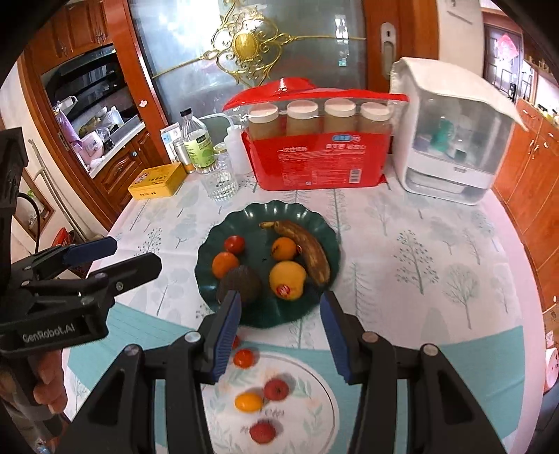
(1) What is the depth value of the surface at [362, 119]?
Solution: 31.2 cm
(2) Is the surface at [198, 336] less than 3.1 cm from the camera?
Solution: nope
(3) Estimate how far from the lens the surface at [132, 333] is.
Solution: 30.7 cm
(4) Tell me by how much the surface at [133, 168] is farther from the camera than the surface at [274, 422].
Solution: 106.2 cm
